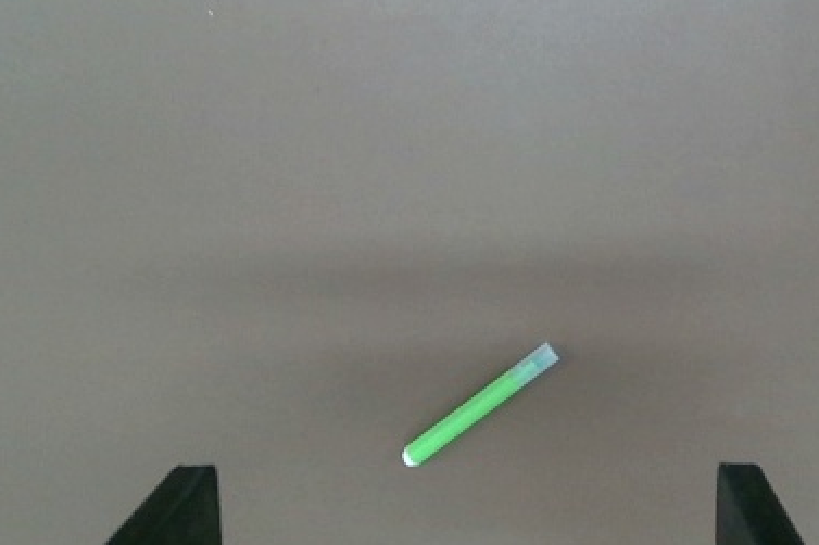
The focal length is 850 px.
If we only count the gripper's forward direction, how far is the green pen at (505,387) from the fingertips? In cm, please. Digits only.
41.6
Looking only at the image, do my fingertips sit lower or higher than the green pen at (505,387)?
lower
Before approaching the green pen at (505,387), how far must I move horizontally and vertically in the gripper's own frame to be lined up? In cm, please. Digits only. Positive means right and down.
-0.4, 13.2
